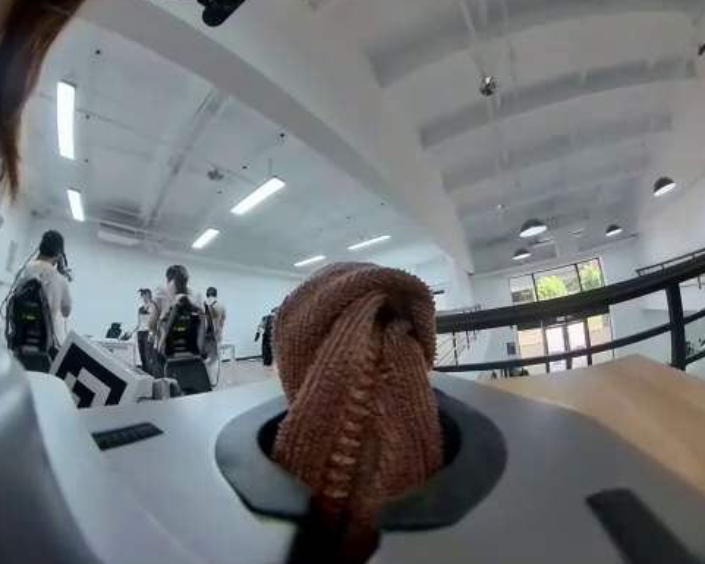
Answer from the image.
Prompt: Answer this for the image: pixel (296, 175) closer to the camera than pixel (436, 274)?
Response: Yes.

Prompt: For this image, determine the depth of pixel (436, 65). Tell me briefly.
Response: Estimated at 183 cm.

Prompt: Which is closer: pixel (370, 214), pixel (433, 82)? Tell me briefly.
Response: Pixel (433, 82) is in front.

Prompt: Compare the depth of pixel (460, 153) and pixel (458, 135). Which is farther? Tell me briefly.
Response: That would be pixel (460, 153).

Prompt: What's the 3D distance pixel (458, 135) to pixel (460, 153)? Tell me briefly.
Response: They're about 58 cm apart.

